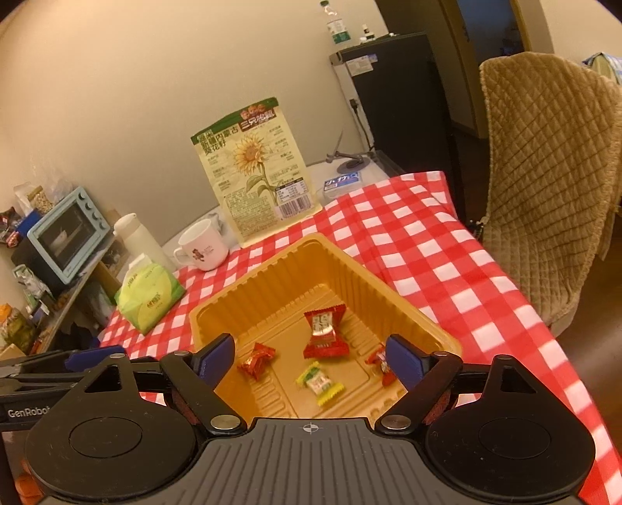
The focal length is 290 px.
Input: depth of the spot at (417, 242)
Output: Maybe 40.7cm.
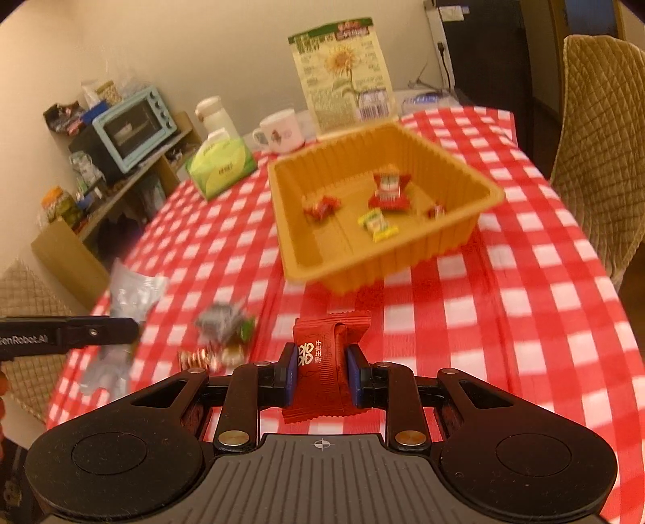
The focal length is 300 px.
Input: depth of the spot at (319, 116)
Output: Maybe 60.3cm.
